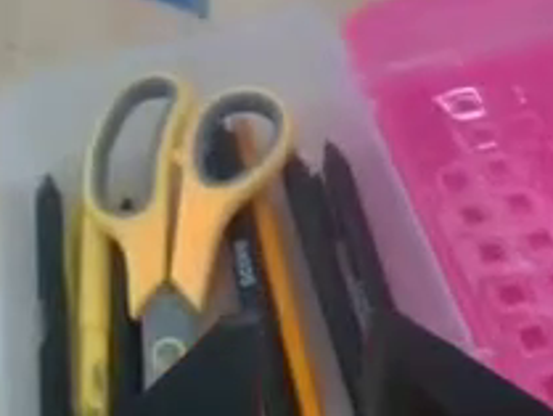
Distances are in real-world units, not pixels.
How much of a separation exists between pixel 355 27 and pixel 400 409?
261 millimetres

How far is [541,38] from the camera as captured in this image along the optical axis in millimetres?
354

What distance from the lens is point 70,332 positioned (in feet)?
0.908

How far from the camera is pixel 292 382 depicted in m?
0.261

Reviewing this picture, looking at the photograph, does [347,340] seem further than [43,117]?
No

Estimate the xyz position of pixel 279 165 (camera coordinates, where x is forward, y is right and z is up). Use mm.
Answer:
(302, 1, 15)

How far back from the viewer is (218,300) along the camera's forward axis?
0.283 m

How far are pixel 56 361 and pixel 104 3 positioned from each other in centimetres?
20.0

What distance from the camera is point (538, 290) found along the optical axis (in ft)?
0.928

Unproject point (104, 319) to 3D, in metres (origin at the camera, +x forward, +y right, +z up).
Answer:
(0.278, -0.056, -0.036)

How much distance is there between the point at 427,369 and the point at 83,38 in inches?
13.06

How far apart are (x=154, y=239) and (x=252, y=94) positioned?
0.224 ft

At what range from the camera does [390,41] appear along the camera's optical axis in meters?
0.344

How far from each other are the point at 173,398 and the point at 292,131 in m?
0.235

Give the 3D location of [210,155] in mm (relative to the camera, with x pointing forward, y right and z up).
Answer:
(306, -24, 19)

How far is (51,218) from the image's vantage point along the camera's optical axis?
31.0cm

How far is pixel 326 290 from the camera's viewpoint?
0.281 meters

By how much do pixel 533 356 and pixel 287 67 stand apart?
14.2cm

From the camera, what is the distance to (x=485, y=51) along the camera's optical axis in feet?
1.157

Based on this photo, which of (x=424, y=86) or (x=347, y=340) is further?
(x=424, y=86)
